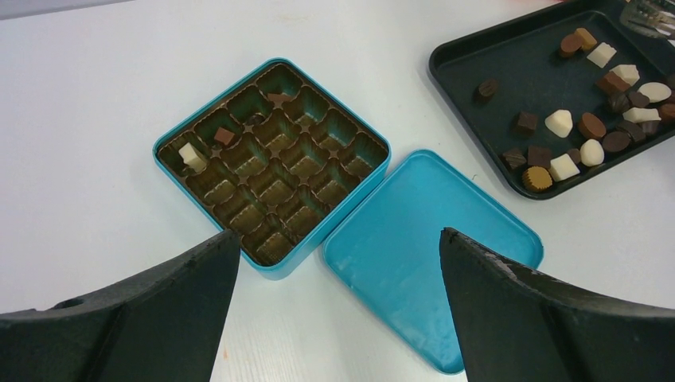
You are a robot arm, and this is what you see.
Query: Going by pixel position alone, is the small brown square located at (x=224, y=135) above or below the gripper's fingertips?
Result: above
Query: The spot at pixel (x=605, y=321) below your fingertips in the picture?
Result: yes
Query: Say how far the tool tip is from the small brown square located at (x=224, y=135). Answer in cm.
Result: 26.7
